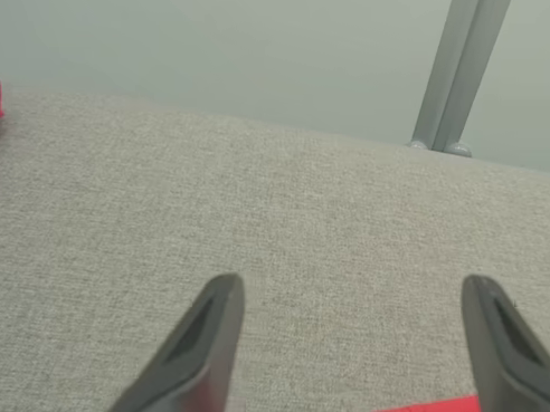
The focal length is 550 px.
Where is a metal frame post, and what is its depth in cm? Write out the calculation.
Position in the image: (475, 12)
Edges: (451, 1), (503, 18)
Size in the image = √((503 - 451)² + (18 - 1)²) = 55 px
Physical size ≈ 6.9 cm
Distance from the camera = focal length × physical size / size in the image = 550 × 6.9 / 55 = 69.0 cm
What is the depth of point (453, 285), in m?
0.27
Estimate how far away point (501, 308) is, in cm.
9.3
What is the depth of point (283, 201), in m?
0.31
